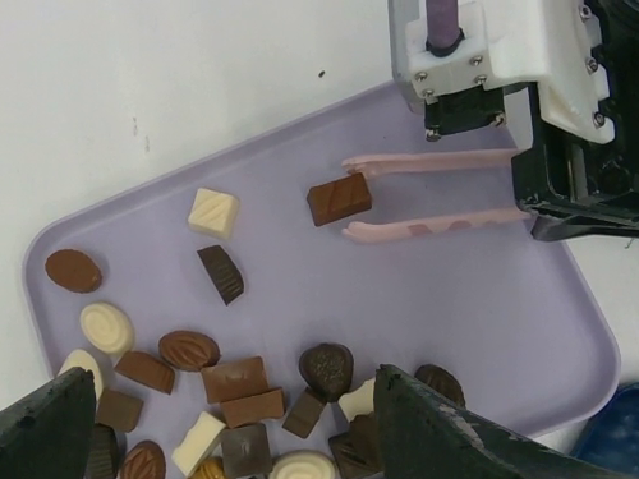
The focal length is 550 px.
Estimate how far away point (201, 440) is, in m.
0.307
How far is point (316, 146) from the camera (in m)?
0.345
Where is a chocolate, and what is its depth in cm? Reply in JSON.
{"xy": [221, 268], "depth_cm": 33.2}
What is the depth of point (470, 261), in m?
0.320
